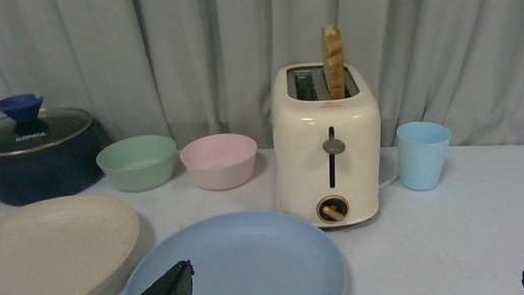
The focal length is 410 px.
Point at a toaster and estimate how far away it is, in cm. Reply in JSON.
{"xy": [325, 138], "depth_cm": 45.4}
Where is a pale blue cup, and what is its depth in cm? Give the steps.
Position in the image: (417, 151)
Edge pixels: (424, 122), (424, 190)
Span in pixels = 190 − 122 = 68 px
Physical span ≈ 10.2 cm
Depth = focal length × physical span / span in pixels = 410 × 10.2 / 68 = 61.5 cm
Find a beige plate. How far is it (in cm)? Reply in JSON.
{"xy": [53, 253], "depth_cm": 49.3}
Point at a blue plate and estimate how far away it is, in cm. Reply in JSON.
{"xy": [271, 275], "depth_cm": 45.5}
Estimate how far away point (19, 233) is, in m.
0.52
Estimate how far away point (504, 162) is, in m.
0.67
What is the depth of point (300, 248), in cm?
48.8
